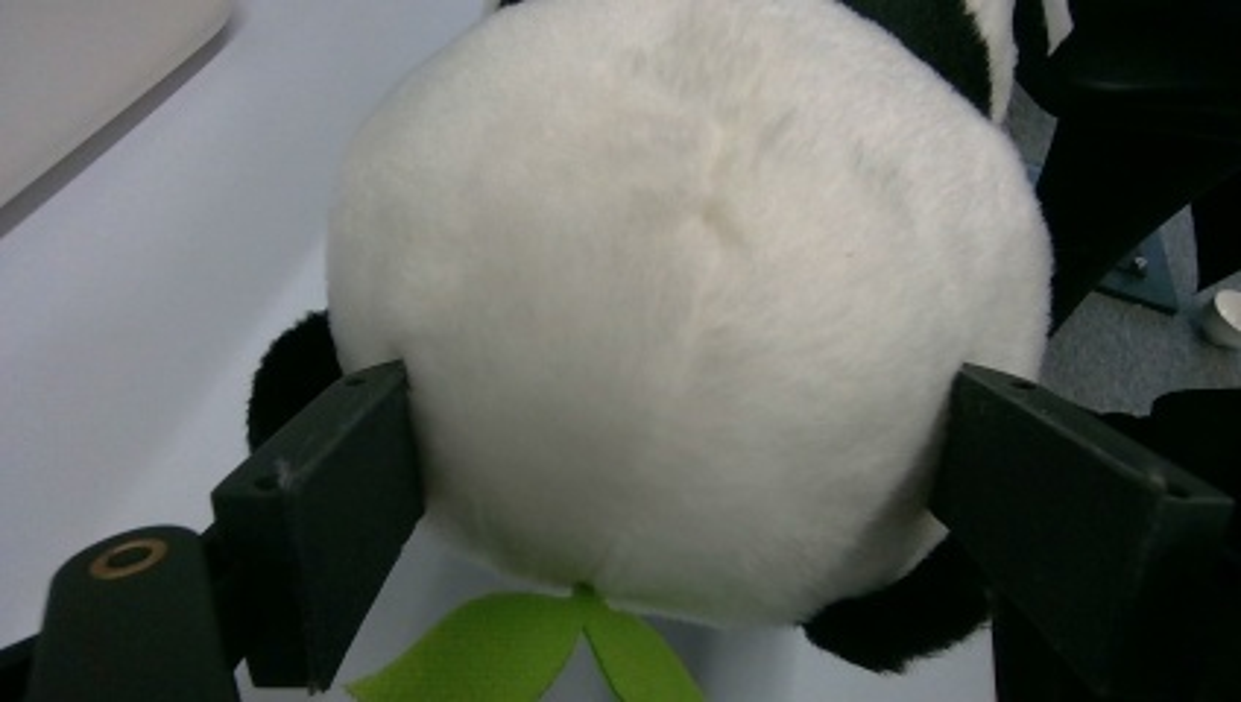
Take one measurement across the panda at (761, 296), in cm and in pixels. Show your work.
True span ≈ 10.9 cm
Endpoints: (334, 205), (1041, 357)
Span in the image = √((1041 − 334)² + (357 − 205)²) = 723 px
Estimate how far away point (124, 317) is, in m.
0.188
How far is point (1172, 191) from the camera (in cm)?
35.7
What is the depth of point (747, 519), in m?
0.085
